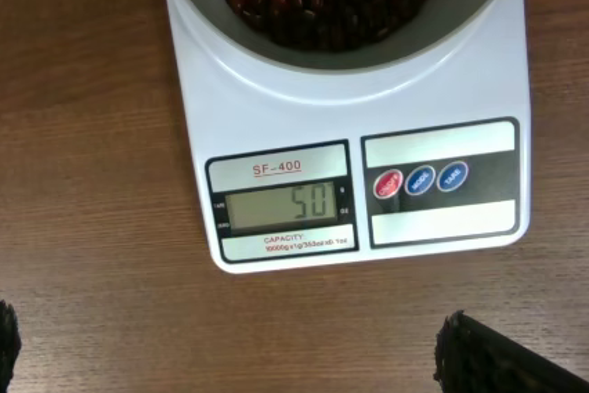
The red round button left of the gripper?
No.
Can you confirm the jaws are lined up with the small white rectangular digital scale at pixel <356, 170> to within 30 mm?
No.
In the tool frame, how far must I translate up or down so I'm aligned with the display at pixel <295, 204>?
It's 36 mm down.
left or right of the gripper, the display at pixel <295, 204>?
Pretty sure it's right.
